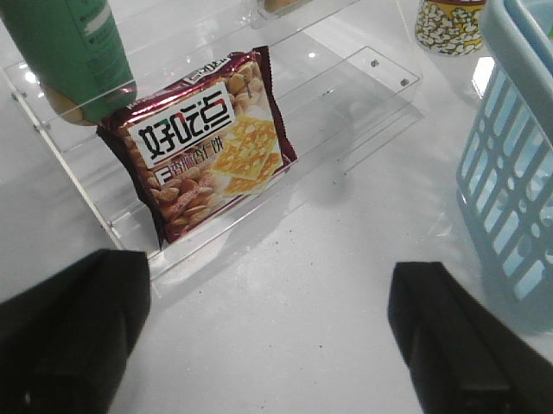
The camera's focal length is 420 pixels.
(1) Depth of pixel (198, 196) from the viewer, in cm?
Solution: 35.0 cm.
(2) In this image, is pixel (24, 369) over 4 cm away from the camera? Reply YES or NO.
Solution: YES.
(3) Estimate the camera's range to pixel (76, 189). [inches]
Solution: 16.4 in.
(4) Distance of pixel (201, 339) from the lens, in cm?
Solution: 32.9 cm.
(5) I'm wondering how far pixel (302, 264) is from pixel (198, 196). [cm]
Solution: 10.7 cm.
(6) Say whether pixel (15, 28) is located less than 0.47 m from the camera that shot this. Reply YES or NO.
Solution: YES.
